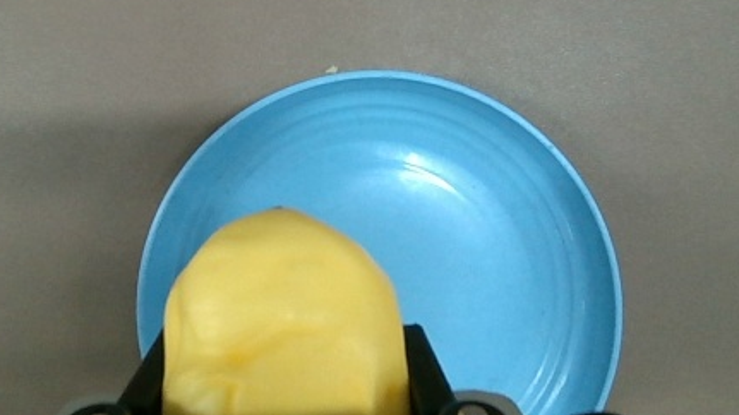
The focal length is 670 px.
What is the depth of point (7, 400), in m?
0.298
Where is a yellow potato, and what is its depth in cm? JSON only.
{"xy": [287, 403], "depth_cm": 11.3}
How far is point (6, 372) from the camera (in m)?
0.298
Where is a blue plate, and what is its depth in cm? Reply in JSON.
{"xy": [480, 222], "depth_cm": 28.0}
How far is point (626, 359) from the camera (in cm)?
28.5
